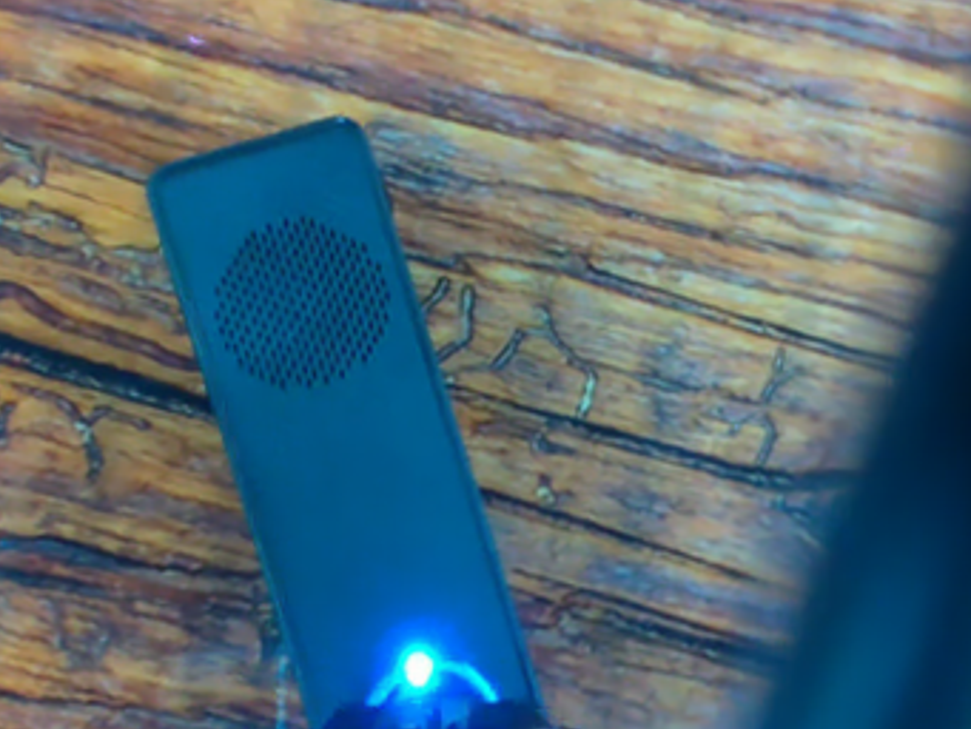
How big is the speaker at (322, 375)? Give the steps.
Actual size ≈ 13.6 cm
Opposite edges: (250, 143), (407, 649)
Size in pixels = sqrt((407 - 250)^2 + (649 - 143)^2) = 530 px
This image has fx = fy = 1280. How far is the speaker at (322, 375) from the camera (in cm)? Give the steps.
Distance from the camera = focal length * actual size / size in pixels = 1280 * 13.6 / 530 = 32.8 cm
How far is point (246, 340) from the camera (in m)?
0.33
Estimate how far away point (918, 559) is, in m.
0.40
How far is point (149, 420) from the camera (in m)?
0.39
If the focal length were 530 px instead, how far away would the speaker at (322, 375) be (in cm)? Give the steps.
Distance from the camera = focal length * actual size / size in pixels = 530 * 13.6 / 530 = 13.6 cm
